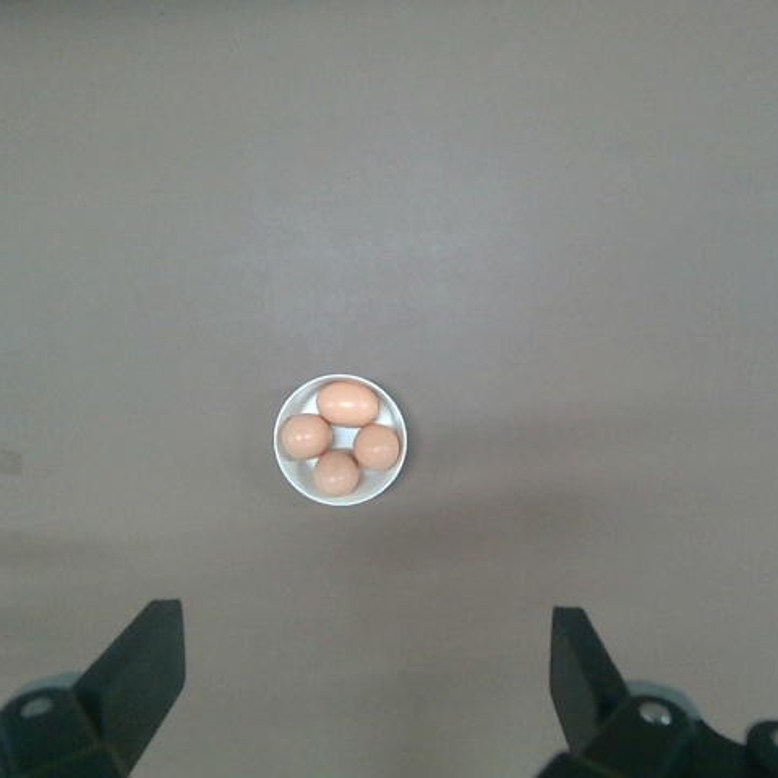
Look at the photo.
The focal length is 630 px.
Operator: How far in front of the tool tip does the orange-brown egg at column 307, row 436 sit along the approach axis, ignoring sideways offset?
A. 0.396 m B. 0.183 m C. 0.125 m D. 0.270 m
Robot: A. 0.396 m
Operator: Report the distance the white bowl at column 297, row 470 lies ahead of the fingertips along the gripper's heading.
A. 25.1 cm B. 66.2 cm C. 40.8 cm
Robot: C. 40.8 cm
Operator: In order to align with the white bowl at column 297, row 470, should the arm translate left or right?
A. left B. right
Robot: A. left
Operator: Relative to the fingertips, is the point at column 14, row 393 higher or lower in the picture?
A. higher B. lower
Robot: A. higher
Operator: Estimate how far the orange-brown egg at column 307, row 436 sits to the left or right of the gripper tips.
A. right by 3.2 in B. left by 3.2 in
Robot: B. left by 3.2 in
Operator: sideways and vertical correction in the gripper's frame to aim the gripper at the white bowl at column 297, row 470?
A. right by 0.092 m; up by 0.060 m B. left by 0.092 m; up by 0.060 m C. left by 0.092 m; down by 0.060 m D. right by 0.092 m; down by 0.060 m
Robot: C. left by 0.092 m; down by 0.060 m
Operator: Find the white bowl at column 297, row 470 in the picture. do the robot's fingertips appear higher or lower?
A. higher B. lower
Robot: B. lower
